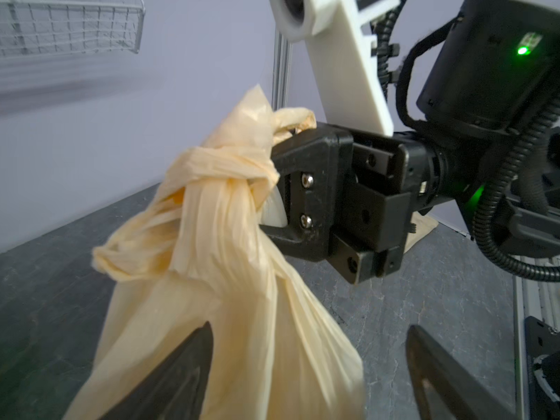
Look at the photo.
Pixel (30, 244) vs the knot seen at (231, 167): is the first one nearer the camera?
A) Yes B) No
B
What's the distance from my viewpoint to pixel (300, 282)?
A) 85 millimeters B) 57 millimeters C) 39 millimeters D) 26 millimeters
A
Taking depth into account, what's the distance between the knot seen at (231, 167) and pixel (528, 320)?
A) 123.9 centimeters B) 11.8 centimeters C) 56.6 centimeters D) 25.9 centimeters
C
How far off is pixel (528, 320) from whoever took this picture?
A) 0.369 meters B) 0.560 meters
A
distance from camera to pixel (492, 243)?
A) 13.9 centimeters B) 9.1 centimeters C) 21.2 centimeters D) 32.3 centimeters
A
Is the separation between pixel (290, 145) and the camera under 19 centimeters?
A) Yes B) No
A
